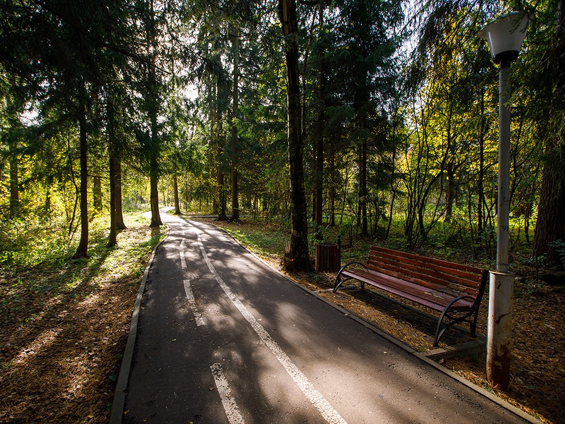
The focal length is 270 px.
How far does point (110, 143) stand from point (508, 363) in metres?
10.8

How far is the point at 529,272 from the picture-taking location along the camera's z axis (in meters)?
6.89

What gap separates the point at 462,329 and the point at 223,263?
6.83m

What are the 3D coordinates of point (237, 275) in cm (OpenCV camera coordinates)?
(-130, 183, 774)

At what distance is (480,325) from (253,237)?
11212 millimetres

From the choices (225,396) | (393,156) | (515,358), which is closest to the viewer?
(225,396)

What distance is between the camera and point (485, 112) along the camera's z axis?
24.4 ft

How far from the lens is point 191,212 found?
38.3 m

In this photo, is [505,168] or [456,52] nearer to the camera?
[505,168]

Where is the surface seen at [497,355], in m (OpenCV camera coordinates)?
(2.54, 1.69, 3.16)

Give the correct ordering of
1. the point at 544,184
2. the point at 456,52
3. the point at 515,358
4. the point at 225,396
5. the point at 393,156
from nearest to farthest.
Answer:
the point at 225,396 < the point at 515,358 < the point at 456,52 < the point at 544,184 < the point at 393,156

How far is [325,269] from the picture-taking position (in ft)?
26.4

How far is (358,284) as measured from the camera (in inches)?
276

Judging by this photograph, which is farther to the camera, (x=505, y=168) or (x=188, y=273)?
(x=188, y=273)

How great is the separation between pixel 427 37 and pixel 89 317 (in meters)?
8.40

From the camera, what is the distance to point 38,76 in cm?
456

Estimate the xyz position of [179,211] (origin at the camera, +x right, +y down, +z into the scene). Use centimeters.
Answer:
(-1347, -4, 3497)

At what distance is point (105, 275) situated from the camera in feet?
26.7

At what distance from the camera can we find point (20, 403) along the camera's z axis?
303 cm

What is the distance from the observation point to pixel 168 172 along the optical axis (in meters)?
13.5

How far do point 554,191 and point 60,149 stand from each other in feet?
53.9

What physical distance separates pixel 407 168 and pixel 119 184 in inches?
593

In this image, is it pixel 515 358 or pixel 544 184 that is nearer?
pixel 515 358
